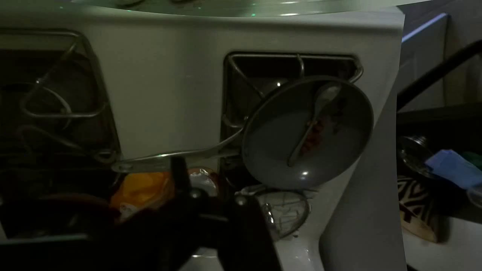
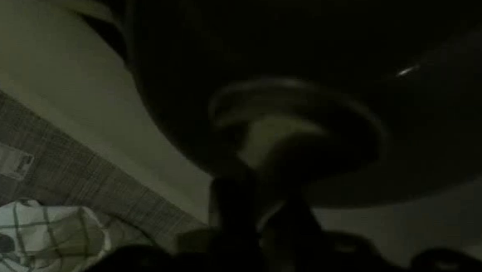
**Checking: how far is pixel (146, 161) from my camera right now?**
16.5 in.

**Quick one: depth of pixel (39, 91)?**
14.9 in.

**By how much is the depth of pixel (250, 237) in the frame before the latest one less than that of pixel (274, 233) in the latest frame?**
3.3 in.

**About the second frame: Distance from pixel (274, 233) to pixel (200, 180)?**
10.7 in.

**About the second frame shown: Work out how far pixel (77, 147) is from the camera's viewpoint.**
25.1 in.

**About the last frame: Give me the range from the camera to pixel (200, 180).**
17.1 in.

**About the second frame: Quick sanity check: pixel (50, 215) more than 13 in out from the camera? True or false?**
True.

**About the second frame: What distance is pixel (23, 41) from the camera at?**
14.0 in.

